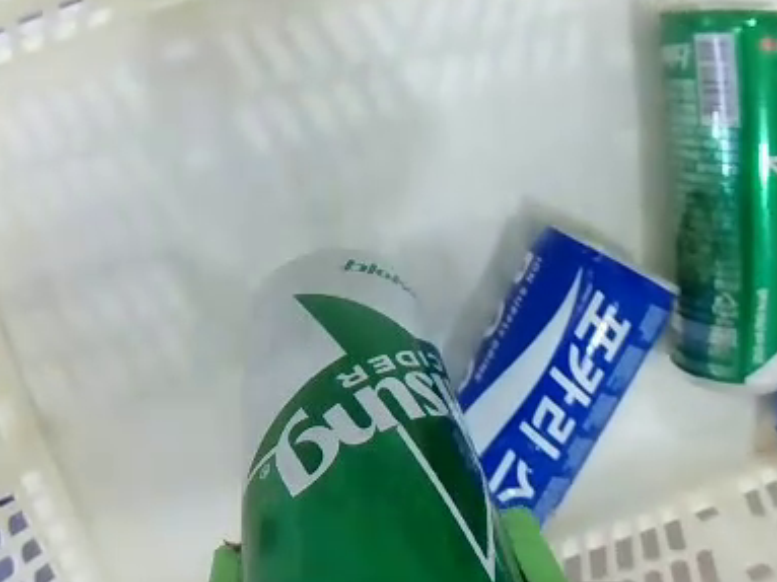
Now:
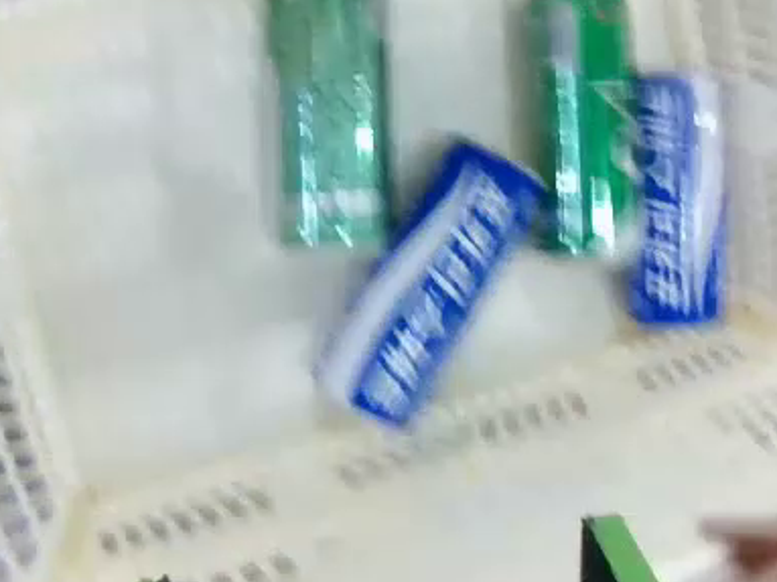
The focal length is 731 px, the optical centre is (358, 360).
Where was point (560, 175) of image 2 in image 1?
[714, 280]
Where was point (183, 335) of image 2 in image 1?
[222, 470]
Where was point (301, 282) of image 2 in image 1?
hidden
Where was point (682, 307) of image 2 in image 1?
out of view
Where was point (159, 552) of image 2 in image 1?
out of view
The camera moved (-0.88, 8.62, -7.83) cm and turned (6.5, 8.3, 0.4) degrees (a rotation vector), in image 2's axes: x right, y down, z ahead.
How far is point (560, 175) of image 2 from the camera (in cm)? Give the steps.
Same point in image 1: (714, 280)
Lens distortion: too large to triangulate
Estimated depth: about 32.1 cm
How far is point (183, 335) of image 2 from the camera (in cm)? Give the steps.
Same point in image 1: (222, 470)
Lens distortion: small
With the camera's turn undone = (222, 470) rotated by (-6.5, -8.3, -0.4) degrees = (105, 564)
Parallax in y = 564 - 335 = 229 px
Pixels from centre = 564 - 360 = 204 px
Depth = (focal length * move down - pixels from centre * move ahead) / parallax = (731 * 8.62 - 204 * (-7.83)) / 229 = (6301.22 - (-1597.32)) / 229 = 7898.54 / 229 = 34.5 cm
